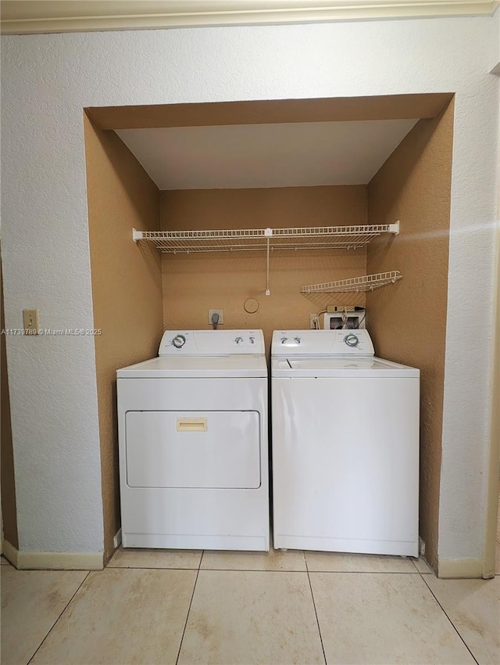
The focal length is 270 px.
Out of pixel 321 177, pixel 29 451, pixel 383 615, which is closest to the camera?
pixel 383 615

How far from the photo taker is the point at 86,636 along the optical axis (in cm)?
96

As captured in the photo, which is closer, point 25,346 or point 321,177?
point 25,346

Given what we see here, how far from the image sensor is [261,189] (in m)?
1.97

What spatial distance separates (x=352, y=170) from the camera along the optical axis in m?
1.78

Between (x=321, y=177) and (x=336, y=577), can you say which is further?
(x=321, y=177)

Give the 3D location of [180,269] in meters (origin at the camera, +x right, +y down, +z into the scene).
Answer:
(-0.52, -0.47, 2.02)

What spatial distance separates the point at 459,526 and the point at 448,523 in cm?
5

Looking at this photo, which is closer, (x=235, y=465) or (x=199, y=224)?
(x=235, y=465)

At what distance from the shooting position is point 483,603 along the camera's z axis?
1059 mm

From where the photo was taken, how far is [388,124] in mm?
1344

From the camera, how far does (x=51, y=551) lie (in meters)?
1.23

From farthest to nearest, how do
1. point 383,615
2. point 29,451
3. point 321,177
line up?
point 321,177, point 29,451, point 383,615

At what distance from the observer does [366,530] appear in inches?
48.6

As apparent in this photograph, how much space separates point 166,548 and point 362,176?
245 cm

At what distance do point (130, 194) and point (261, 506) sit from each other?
176 centimetres

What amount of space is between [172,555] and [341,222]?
2.21 metres

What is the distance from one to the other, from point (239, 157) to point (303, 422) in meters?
1.52

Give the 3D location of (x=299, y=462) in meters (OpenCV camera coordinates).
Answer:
(0.23, 0.59, 1.24)

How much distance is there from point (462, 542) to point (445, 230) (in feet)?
4.34

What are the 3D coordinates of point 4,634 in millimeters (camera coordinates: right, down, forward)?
(-874, 1071, 970)

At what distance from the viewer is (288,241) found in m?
1.97

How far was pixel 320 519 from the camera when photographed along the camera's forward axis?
1.25m
